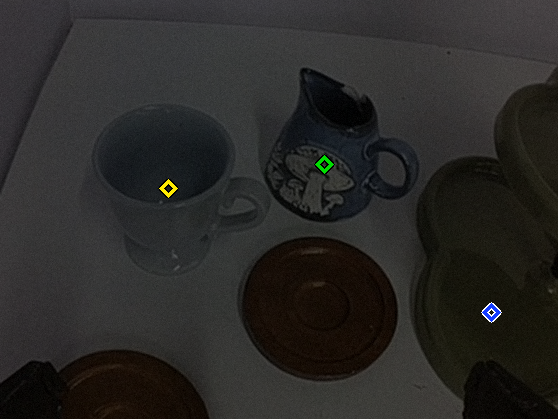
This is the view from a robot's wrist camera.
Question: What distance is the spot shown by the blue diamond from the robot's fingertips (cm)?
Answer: 30.6 cm

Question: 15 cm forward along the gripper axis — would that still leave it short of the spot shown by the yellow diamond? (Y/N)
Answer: Y

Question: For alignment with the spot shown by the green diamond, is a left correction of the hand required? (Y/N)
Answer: N

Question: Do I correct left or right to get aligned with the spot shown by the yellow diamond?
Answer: left

